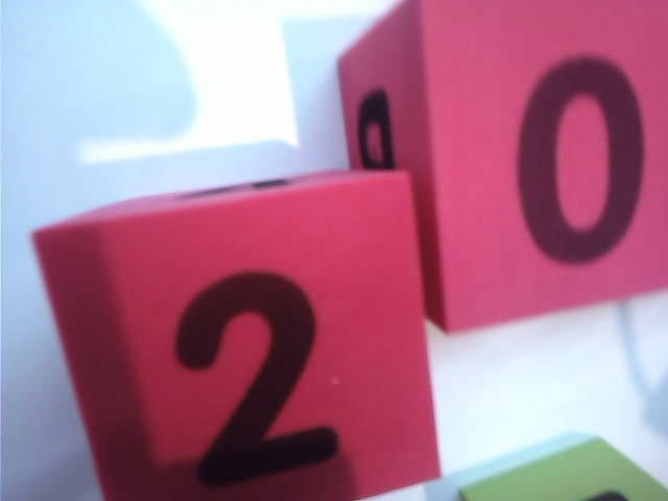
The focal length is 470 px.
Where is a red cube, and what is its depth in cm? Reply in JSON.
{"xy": [242, 323], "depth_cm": 6.8}
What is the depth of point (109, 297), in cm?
6.3
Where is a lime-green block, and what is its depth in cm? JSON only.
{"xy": [588, 472], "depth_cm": 14.0}
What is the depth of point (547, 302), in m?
0.080
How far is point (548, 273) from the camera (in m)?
0.079
